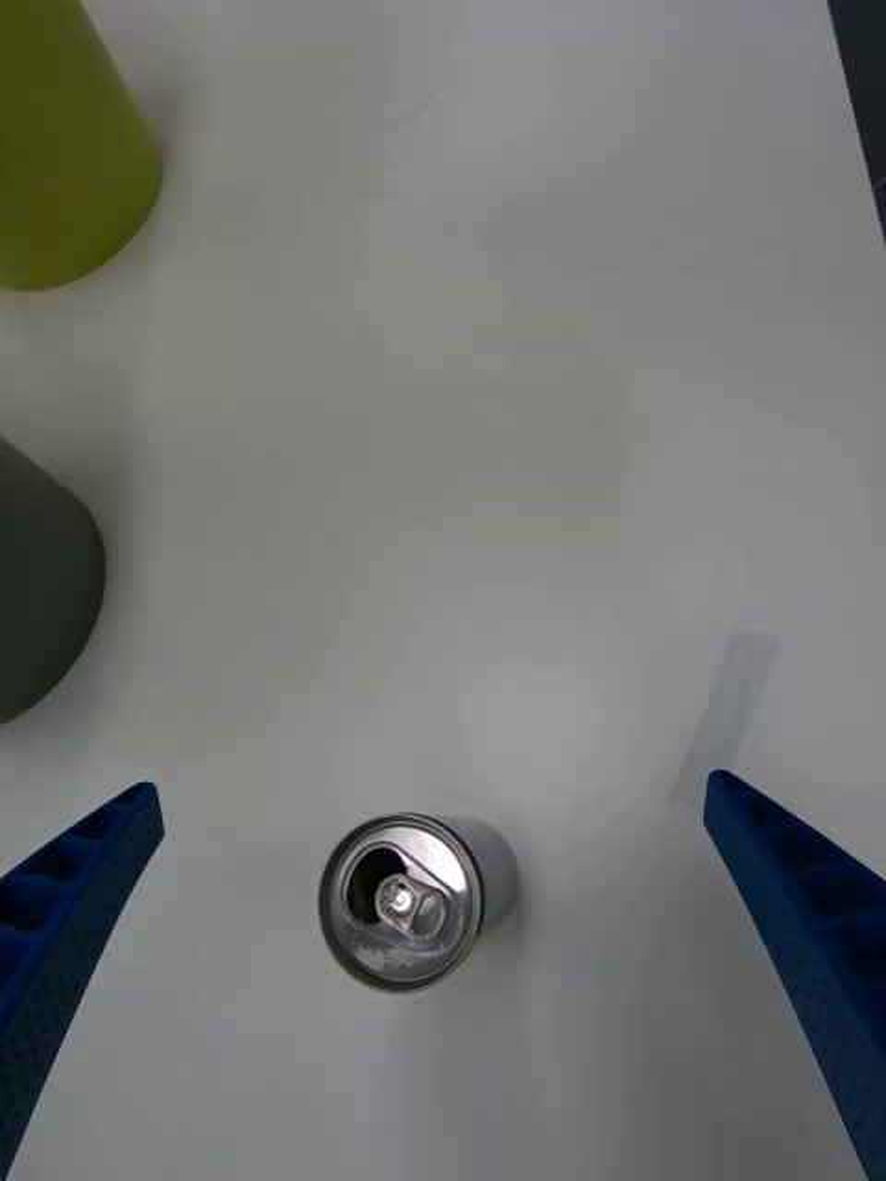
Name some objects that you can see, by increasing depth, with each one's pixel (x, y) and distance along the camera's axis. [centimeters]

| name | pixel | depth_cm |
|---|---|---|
| silver soda can | [407, 897] | 22.6 |
| dark gray cup | [52, 567] | 36.7 |
| green cup | [82, 170] | 43.6 |

